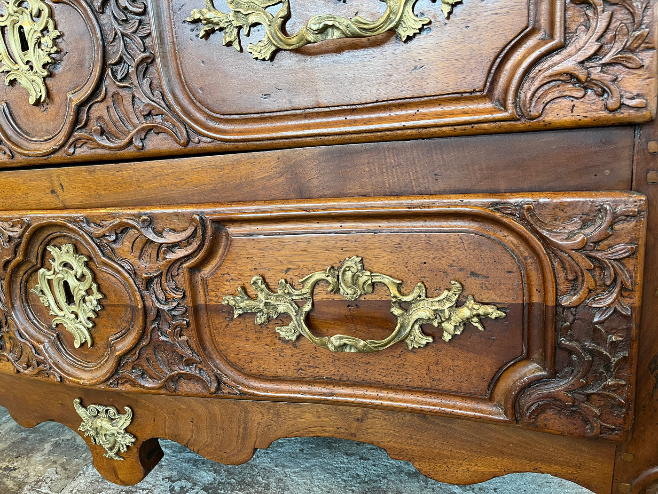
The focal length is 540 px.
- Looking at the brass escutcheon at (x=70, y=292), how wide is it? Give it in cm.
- Looks like 5.3 cm.
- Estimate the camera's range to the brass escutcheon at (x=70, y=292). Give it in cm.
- Somewhere near 50.2 cm.
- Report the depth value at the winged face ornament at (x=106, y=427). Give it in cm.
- 53.4 cm from the camera.
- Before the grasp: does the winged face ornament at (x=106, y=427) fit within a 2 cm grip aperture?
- No
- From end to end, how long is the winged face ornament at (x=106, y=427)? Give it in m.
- It's 0.071 m long.
